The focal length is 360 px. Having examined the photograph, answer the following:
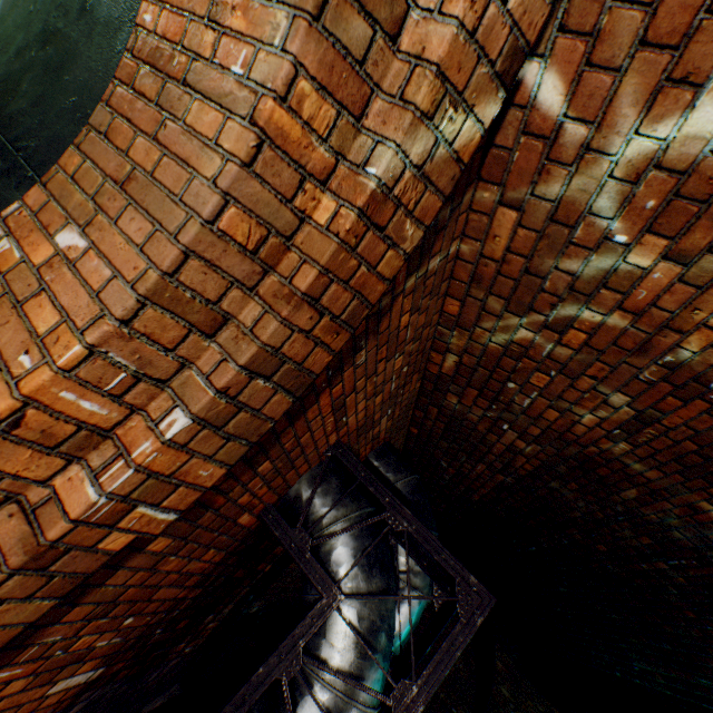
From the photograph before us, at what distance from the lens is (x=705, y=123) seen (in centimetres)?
113

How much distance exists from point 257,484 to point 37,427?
1.28 metres

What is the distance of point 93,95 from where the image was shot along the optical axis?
2.49 meters

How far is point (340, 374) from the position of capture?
191 cm

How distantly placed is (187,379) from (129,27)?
2714mm

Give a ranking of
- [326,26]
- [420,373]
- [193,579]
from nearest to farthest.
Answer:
[326,26] → [193,579] → [420,373]

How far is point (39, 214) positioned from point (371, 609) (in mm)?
2430

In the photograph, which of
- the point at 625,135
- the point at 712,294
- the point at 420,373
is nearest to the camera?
the point at 625,135

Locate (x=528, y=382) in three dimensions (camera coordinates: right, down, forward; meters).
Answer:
(1.20, 0.18, 2.48)

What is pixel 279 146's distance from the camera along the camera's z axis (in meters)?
0.88

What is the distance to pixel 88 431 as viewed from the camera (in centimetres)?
98

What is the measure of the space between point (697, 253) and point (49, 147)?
383 centimetres

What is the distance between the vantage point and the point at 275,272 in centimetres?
111

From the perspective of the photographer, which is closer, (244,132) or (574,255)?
(244,132)

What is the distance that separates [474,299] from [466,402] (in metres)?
1.22

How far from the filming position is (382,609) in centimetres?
214

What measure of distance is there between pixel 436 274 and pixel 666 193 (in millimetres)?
996

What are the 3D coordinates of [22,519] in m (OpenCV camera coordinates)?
(-0.92, 0.45, 0.98)

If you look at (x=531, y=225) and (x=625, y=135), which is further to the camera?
(x=531, y=225)

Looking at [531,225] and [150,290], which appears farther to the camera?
[531,225]

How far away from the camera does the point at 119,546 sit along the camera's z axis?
1218 millimetres

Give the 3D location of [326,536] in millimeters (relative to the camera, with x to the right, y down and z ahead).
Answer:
(-184, 1121, 2221)

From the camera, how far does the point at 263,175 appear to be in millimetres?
902
